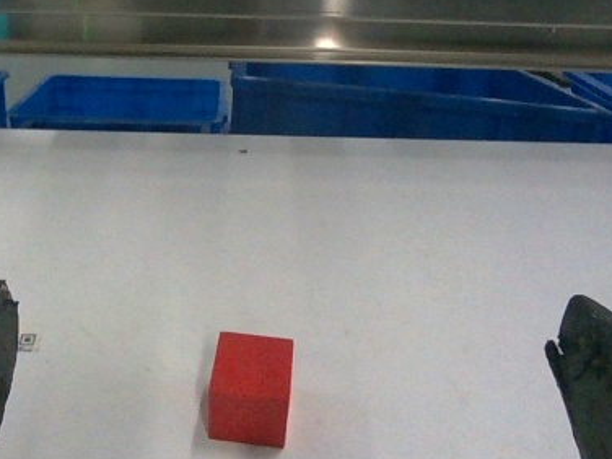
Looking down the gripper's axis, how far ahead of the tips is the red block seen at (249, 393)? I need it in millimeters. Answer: 117 mm
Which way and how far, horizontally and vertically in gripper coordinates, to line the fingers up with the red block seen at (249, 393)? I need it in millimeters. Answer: left 1 mm, then down 157 mm
